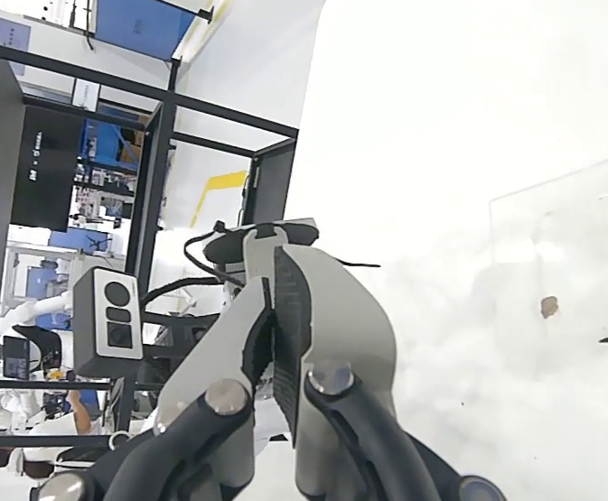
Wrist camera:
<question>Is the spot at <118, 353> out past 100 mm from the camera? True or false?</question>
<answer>True</answer>
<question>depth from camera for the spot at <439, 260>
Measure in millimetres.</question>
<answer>Maybe 367 mm.</answer>
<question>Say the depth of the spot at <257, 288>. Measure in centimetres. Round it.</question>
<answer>About 12 cm.</answer>
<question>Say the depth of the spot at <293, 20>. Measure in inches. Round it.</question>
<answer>About 91 in.</answer>
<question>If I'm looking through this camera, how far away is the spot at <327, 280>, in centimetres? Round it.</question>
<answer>Roughly 10 cm.</answer>
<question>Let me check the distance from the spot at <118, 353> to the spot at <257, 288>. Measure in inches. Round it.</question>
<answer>Around 7 in, point to point.</answer>
